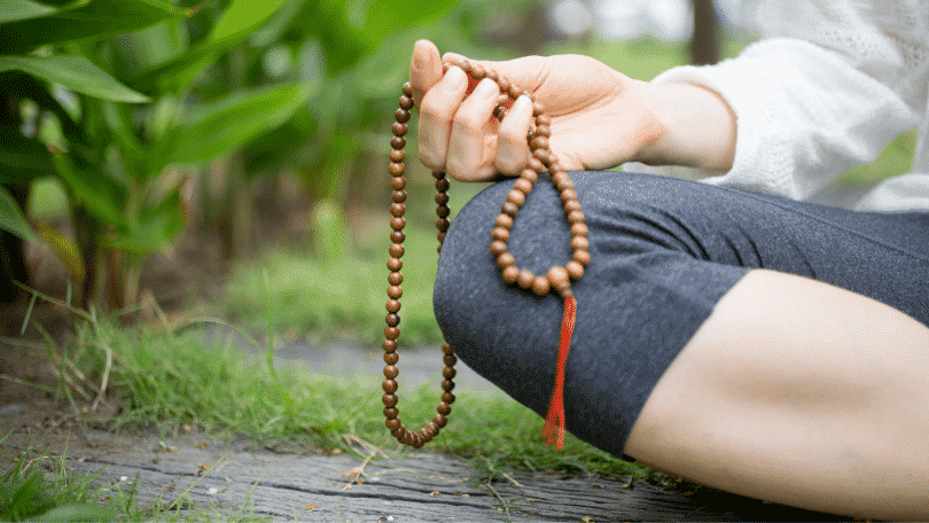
Quick one: the red tassel seen at <559, 390> or the green plant leaf seen at <228, 124>, which is farther out from the camera?
Options: the green plant leaf | the red tassel
=> the green plant leaf
How far away from the viewer does the mala bead necklace seen at <496, 246> sit?
Options: 78.6 centimetres | 302.8 centimetres | 154.3 centimetres | 40.0 centimetres
=> 40.0 centimetres
does the spot at pixel <548, 358> sit further than 16 centimetres away from the lens
Options: Yes | No
=> Yes
Which of the spot at pixel <874, 84> and the spot at pixel <616, 406> is the camera farther from?
Options: the spot at pixel <616, 406> | the spot at pixel <874, 84>
=> the spot at pixel <874, 84>
The spot at pixel <830, 101> is how far from the camera?
Options: 53.5 centimetres | 31.7 centimetres
=> 53.5 centimetres
